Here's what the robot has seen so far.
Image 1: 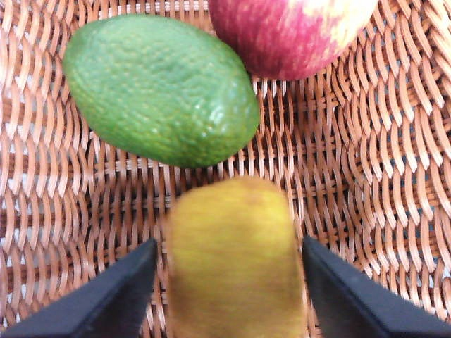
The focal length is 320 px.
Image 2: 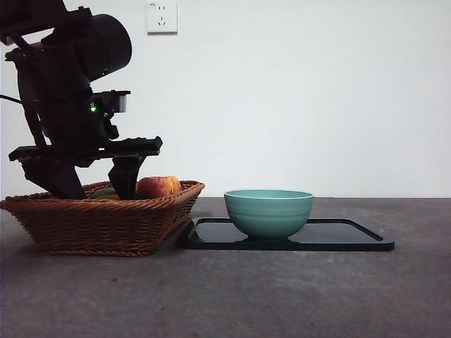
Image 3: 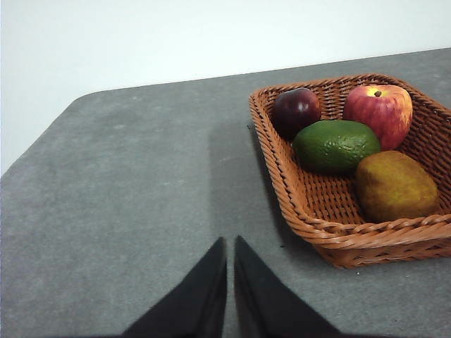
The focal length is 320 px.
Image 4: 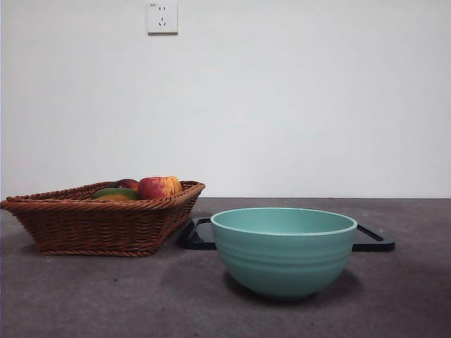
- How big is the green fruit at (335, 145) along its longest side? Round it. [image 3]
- 3 in, roughly.
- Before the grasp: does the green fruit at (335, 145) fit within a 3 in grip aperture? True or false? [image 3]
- true
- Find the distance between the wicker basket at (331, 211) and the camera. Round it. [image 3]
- The wicker basket at (331, 211) sits about 11 in away.
